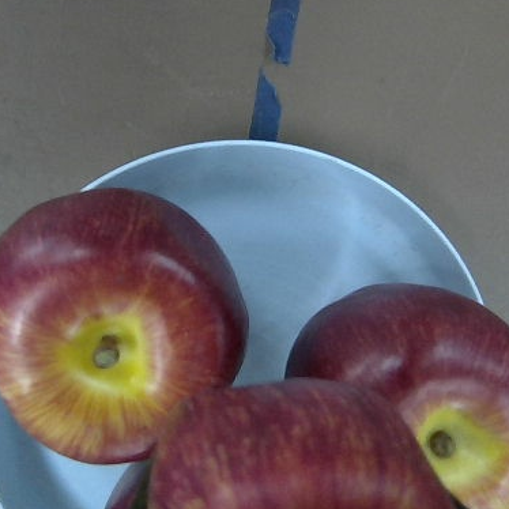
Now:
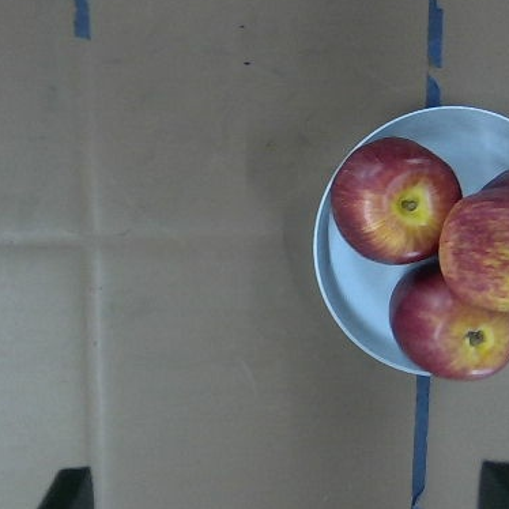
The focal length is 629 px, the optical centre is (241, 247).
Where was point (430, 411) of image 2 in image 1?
out of view
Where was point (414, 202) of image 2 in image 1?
[120, 345]
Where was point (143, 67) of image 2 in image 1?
out of view
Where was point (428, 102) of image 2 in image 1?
[254, 127]
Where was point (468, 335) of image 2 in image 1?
out of view
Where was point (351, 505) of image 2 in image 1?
out of view
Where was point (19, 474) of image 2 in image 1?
out of view
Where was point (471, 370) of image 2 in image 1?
out of view
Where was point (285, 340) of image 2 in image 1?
out of view
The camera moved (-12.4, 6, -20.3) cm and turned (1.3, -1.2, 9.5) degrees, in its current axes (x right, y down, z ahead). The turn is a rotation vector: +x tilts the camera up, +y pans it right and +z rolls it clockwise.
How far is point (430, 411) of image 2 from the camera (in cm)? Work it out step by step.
Match in image 1: out of view, so can't triangulate
Depth: about 45.4 cm
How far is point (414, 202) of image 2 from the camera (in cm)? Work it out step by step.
Match in image 1: (120, 345)
Lens distortion: small
Without the rotation = (120, 345) rotated by (-1.3, 1.2, -9.5) degrees = (152, 377)
Parallax in x = 152 - 414 = -262 px
Pixels from centre = 152 - 241 = -89 px
Depth = (focal length * move right - pixels from centre * move ahead) / parallax = (629 * (-12.4) - (-89) * (-20.3)) / (-262) = (-7799.6 - 1806.7) / (-262) = -9606.3 / (-262) = 36.7 cm
